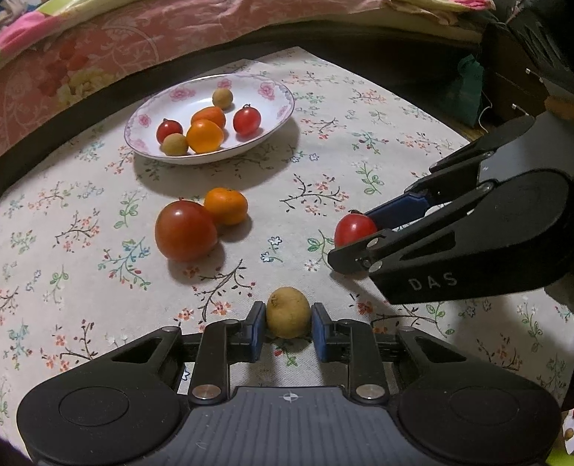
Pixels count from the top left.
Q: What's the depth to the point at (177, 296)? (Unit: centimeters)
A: 17.0 centimeters.
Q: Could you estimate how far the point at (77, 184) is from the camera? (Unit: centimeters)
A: 23.4 centimeters.
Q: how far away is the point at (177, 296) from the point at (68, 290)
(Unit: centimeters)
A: 9.9 centimeters.
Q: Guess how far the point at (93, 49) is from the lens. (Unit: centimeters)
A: 23.6 centimeters.
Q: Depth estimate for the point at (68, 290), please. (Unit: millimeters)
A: 164 millimeters.
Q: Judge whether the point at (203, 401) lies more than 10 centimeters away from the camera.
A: No.
